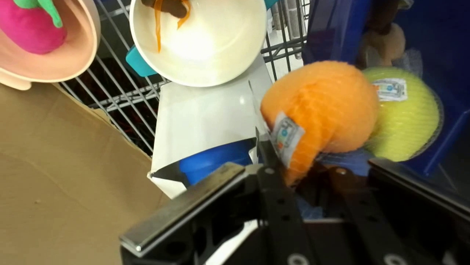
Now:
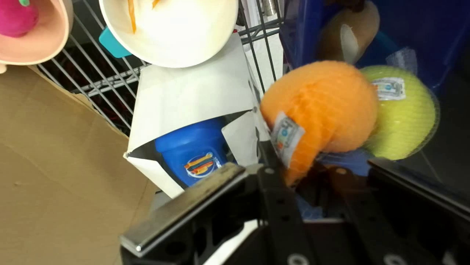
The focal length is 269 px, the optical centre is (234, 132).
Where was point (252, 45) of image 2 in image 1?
[273, 63]
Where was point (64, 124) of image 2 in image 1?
[82, 140]
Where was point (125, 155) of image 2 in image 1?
[149, 175]
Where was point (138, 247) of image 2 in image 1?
on the gripper
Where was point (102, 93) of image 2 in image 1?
[121, 108]
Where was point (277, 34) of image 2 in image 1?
[299, 53]
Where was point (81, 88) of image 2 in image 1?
[100, 103]
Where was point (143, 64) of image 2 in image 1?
[163, 80]
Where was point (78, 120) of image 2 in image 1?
[96, 135]
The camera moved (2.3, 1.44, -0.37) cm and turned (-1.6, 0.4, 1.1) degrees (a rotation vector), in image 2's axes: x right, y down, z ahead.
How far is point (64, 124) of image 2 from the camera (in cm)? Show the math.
Same point in image 1: (82, 140)
Lens distortion: small
Corrected for the turn = (82, 140) rotated by (1.6, -0.4, -1.1) degrees = (80, 135)
Disparity in x = 80 - 64 = 16 px
Pixels from centre = 80 - 234 = -154 px
Depth = (focal length · move right - pixels from centre · move ahead) / disparity = (269 · 2.3 - (-154) · (-0.37)) / 16 = (618.7 - 56.98) / 16 = 561.72 / 16 = 35.1 cm
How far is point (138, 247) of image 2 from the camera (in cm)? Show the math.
Same point in image 1: it moves with the camera, so can't triangulate
Depth by eye ≈ 7.9 cm
